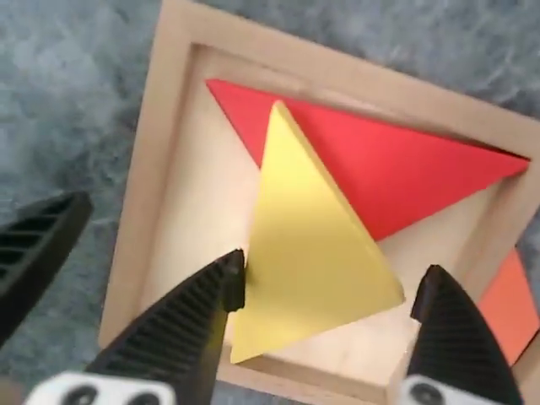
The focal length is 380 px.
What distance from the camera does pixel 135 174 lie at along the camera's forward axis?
5.07 inches

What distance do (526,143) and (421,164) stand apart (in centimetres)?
3.0

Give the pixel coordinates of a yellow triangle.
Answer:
(304,245)

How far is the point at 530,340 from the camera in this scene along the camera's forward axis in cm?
13.8

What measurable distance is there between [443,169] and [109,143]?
108mm

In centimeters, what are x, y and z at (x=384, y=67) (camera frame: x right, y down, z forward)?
(3.4, -3.8, 11.1)

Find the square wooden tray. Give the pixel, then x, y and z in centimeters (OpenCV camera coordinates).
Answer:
[153,169], at (-3.7, -1.0, 12.8)

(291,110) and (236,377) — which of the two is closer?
(291,110)

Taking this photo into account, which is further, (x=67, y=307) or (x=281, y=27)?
(x=67, y=307)

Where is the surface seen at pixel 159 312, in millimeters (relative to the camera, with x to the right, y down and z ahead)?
(-26, 28, 93)

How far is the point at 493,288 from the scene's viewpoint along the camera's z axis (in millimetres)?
130

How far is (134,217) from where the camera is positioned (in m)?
0.134

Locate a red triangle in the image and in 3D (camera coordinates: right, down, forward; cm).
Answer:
[396,180], at (4.0, -0.5, 11.8)

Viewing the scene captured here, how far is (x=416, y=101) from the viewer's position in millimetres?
112

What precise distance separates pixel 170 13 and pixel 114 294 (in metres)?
0.100

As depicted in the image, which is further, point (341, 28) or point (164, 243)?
point (164, 243)

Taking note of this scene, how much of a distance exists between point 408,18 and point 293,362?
5.08 inches

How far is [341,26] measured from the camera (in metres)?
0.113

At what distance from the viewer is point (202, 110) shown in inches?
4.91

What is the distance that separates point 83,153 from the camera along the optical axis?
5.23 inches
